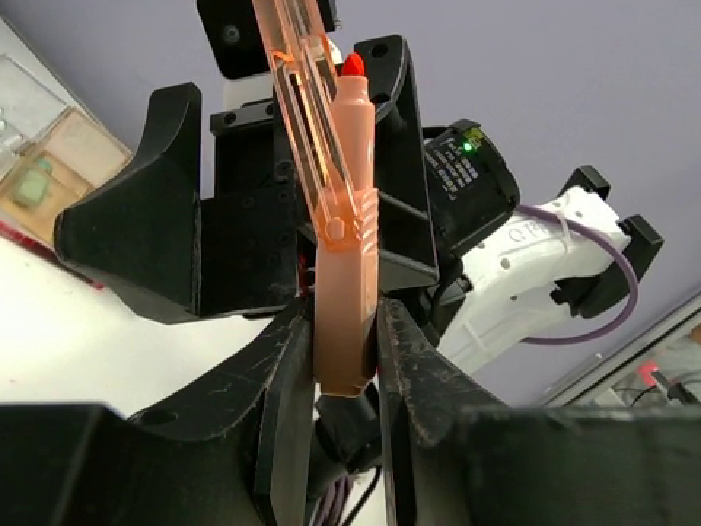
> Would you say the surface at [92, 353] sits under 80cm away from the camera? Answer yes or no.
Yes
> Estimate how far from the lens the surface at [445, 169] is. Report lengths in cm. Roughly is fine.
29cm
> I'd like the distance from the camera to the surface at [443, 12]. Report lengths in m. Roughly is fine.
0.74m
